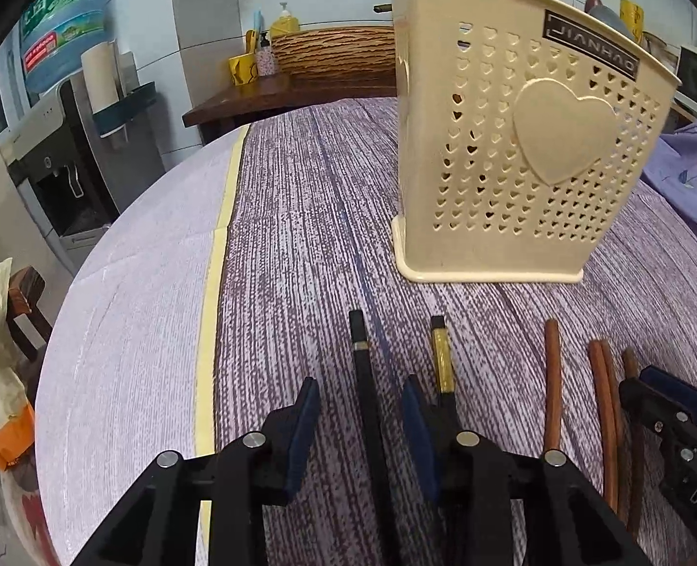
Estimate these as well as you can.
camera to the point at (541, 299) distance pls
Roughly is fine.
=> 152 millimetres
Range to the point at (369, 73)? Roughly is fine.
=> 564 millimetres
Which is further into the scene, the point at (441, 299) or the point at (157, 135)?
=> the point at (157, 135)
